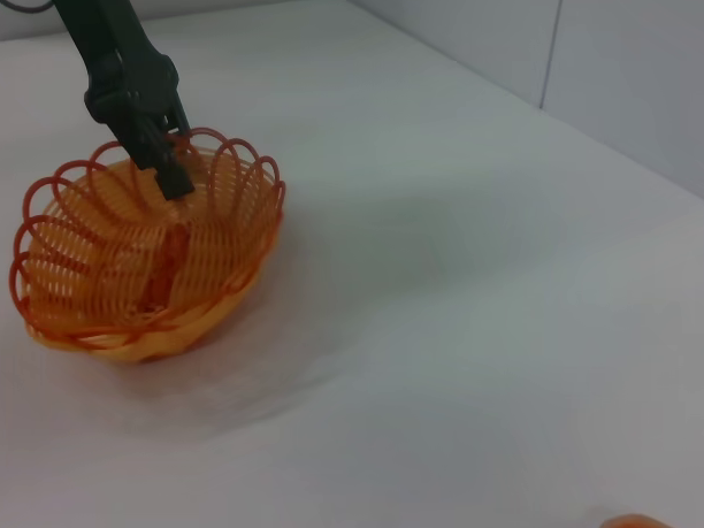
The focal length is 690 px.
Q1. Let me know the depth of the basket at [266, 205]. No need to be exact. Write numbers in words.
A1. forty-one centimetres

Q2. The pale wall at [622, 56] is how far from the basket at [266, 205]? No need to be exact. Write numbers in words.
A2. twenty-eight centimetres

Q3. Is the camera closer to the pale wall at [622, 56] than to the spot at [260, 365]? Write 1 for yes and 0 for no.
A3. 0

